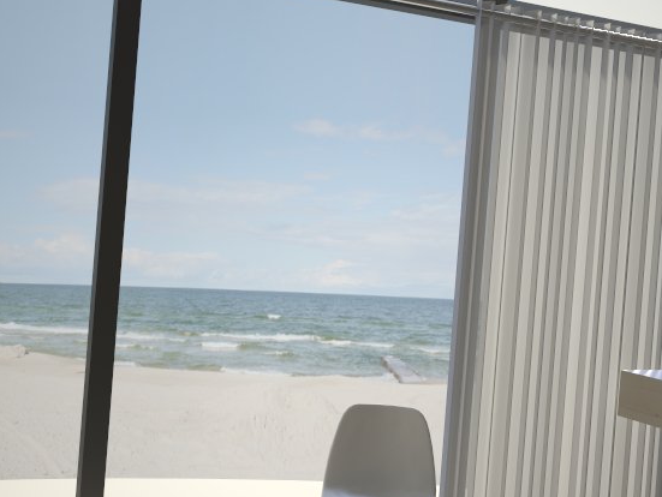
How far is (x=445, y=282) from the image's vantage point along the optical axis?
14.5 m

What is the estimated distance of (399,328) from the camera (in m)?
14.4

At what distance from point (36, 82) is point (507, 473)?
416 inches

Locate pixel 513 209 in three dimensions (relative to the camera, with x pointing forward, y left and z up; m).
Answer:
(3.95, -0.68, 0.15)

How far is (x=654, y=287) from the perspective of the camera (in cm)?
421

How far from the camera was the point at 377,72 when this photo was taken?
1424cm

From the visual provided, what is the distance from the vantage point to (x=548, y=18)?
393 centimetres

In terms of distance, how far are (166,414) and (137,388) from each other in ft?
1.69

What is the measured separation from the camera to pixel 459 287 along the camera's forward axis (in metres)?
3.81

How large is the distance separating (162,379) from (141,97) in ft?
12.0

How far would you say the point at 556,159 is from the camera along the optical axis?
156 inches

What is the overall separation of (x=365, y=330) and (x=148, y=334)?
2877mm

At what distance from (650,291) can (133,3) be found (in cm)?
229

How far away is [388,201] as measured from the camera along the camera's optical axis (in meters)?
14.3

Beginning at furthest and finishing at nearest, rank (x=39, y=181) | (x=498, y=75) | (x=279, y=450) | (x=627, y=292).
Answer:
(x=279, y=450)
(x=39, y=181)
(x=627, y=292)
(x=498, y=75)

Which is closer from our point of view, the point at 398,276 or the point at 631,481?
the point at 631,481

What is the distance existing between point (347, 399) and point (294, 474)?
122cm

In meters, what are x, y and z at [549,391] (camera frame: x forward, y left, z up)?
(4.01, -0.83, -0.54)

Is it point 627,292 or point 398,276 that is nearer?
point 627,292

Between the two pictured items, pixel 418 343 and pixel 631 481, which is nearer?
pixel 631 481

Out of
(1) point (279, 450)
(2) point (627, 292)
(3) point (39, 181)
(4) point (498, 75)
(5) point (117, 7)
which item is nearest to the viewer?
(5) point (117, 7)

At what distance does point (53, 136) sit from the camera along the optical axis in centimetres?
1332

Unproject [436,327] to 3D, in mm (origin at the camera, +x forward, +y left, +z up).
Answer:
(14498, -1443, -1070)
